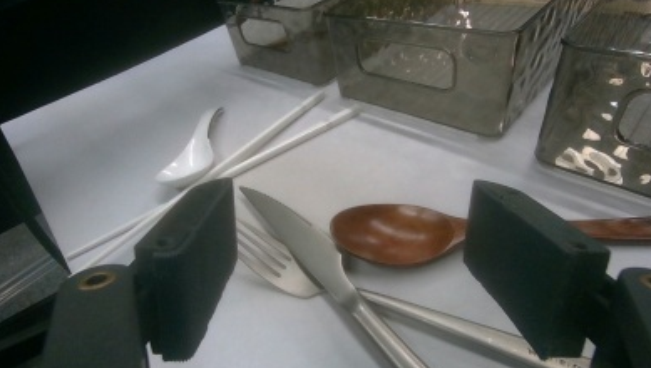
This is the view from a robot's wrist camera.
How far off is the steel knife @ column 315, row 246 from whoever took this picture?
Approximately 20 cm.

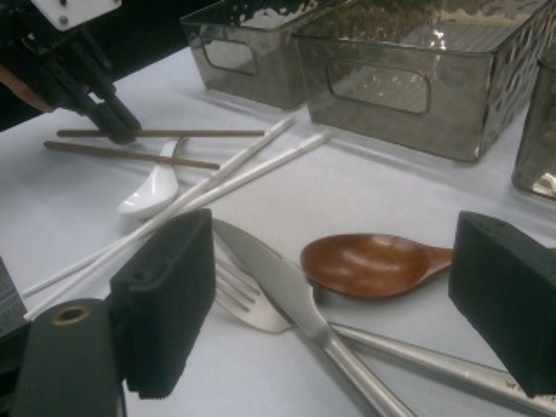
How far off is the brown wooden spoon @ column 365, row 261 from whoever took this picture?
Approximately 19 cm.

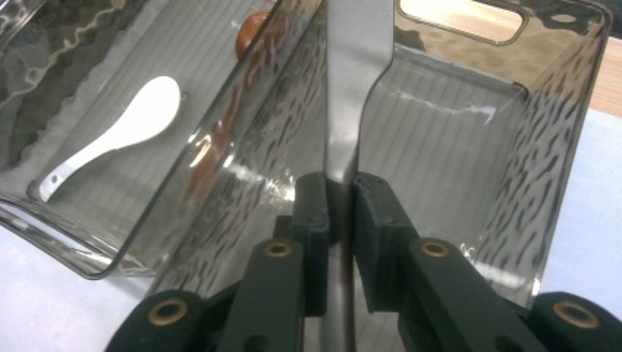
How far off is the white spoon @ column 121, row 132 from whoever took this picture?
Approximately 24 cm.

